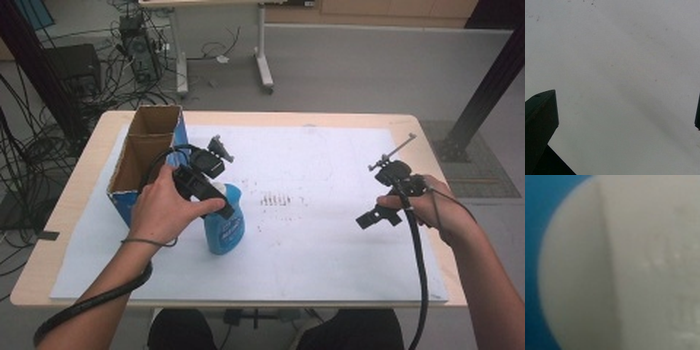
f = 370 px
What's the camera's distance to the white cap located at (654, 279)? Tell me briefly.

Maybe 3.6 cm.

From this vantage point, how far off is pixel (671, 321)? Tell me briefly.

Roughly 3.6 cm from the viewpoint.

Please tell me the depth of pixel (610, 289) as seen from the camera. Tell me briefly.

About 3.7 cm.

